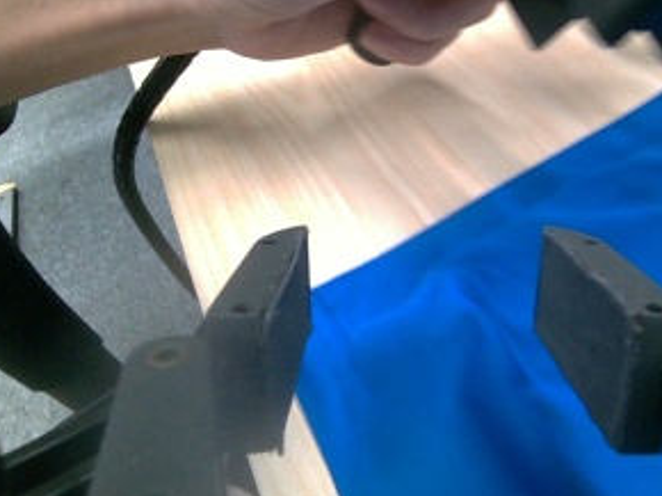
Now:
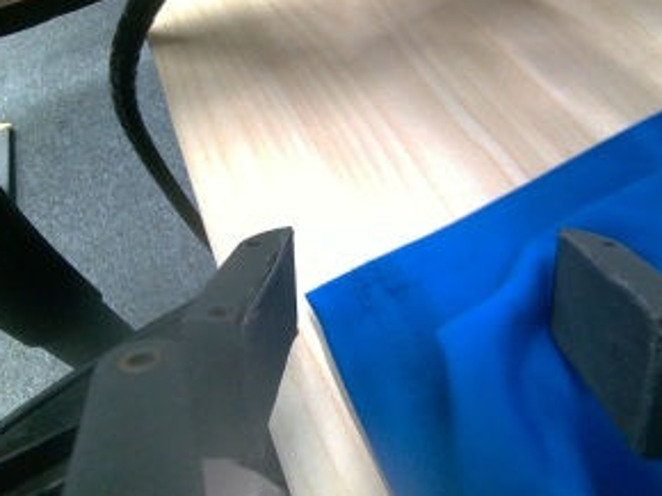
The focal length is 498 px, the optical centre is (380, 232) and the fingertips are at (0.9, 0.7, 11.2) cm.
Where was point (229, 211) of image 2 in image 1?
[210, 261]
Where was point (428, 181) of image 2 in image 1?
[362, 225]
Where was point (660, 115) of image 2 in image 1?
[541, 167]
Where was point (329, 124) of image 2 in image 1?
[288, 184]
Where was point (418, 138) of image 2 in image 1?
[356, 192]
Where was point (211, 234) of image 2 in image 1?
[197, 283]
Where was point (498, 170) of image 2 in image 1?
[415, 214]
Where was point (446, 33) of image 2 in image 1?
[385, 112]
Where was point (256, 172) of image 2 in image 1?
[231, 225]
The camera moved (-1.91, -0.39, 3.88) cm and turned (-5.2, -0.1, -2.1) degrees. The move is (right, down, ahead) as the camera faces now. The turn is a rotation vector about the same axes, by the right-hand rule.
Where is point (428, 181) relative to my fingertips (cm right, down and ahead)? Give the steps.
Match in image 1: (362, 225)
Lens distortion: small
Corrected for the turn = (362, 225) rotated by (5.2, 0.1, 2.1) degrees = (364, 179)
Shift in x = 364 - 428 = -64 px
Pixels from centre = 364 - 380 = -16 px
Depth = (focal length × move right - pixels from centre × move ahead) / shift = (498 × (-1.91) - (-16) × 3.88) / (-64) = (-951.18 - (-62.08)) / (-64) = -889.1 / (-64) = 13.9 cm
Right of the camera = (x - centre x) × depth / focal length = (428 - 380) × 13.9 / 498 = 1.3 cm
Down from the camera = (y - centre y) × depth / focal length = (181 - 232) × 13.9 / 498 = -1.4 cm
From the fingertips = (right, down, depth) - fingertips = (1.3, -1.4, 13.9) - (0.9, 0.7, 11.2) = (0.4, -2.1, 2.7) cm
Between the fingers? no
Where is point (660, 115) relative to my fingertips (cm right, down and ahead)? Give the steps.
Match in image 1: (541, 167)
Lens distortion: small
Corrected for the turn = (541, 167) rotated by (5.2, 0.1, 2.1) degrees = (548, 126)
Shift in x = 548 - 660 = -112 px
Pixels from centre = 548 - 380 = 168 px
Depth = (focal length × move right - pixels from centre × move ahead) / shift = (498 × (-1.91) - 168 × 3.88) / (-112) = (-951.18 - 651.84) / (-112) = -1603.02 / (-112) = 14.3 cm
Right of the camera = (x - centre x) × depth / focal length = (660 - 380) × 14.3 / 498 = 8.0 cm
Down from the camera = (y - centre y) × depth / focal length = (115 - 232) × 14.3 / 498 = -3.4 cm
From the fingertips = (right, down, depth) - fingertips = (8.0, -3.4, 14.3) - (0.9, 0.7, 11.2) = (7.1, -4.1, 3.1) cm
Between the fingers? no
